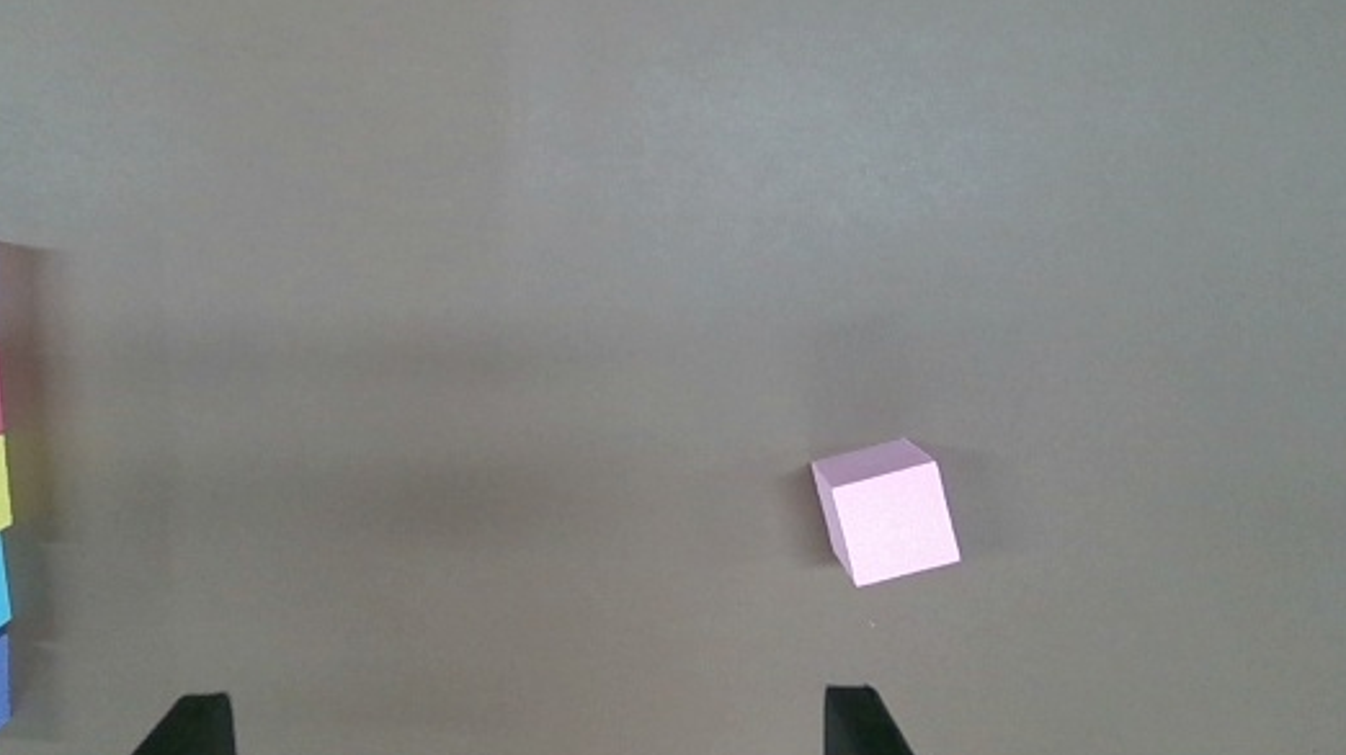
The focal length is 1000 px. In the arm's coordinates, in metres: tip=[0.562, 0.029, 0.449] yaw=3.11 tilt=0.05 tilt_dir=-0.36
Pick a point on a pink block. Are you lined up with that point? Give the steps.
Pink block: at (890, 532)
Going straight down, the gripper lands at: (610, 368)
Offset right in the picture ≈ 0.158 m
Offset up in the picture ≈ -0.087 m
Picture right, in the arm's axes = (cos(yaw), sin(yaw)) = (cos(3.11), sin(3.11)) = (-1.000, 0.032)
Picture up, in the arm's axes = (-sin(yaw), cos(yaw)) = (-0.032, -1.000)
Move = offset right × picture right + offset up × picture up = 0.158 × (-1.000, 0.032) + (-0.087) × (-0.032, -1.000) = (-0.155, 0.092) m
New position = tip + move = (0.562, 0.029) + (-0.155, 0.092) = (0.407, 0.121) m
Distance to move = √((-0.155)² + 0.092²) = 0.180 m
Lined up (within 0.02 m)? 0.180 ≥ 0.02, so no
